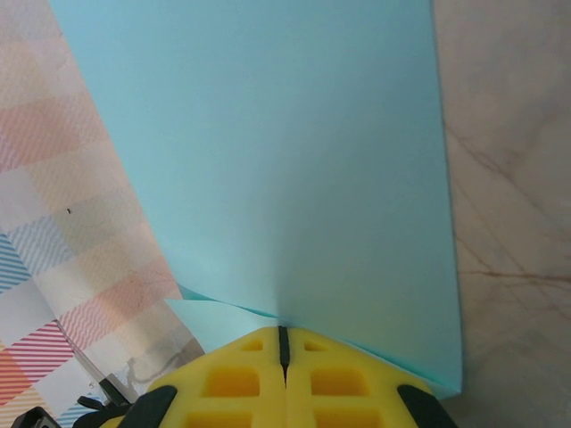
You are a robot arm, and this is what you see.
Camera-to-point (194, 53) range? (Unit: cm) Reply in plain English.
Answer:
It's about 6.8 centimeters away.
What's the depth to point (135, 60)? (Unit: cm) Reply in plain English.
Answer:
About 8.2 centimeters.
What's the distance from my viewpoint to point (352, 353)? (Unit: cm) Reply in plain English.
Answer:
Around 7.5 centimeters.
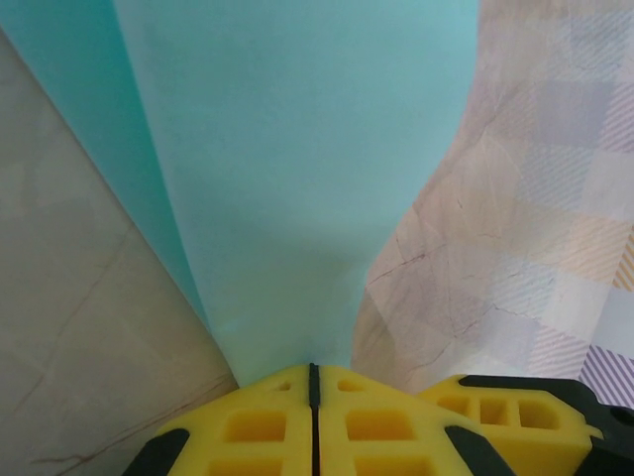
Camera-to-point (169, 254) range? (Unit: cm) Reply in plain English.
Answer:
It's about 6.1 centimeters away.
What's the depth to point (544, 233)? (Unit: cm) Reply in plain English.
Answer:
About 20.7 centimeters.
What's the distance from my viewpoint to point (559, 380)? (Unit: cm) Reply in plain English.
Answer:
Around 12.5 centimeters.
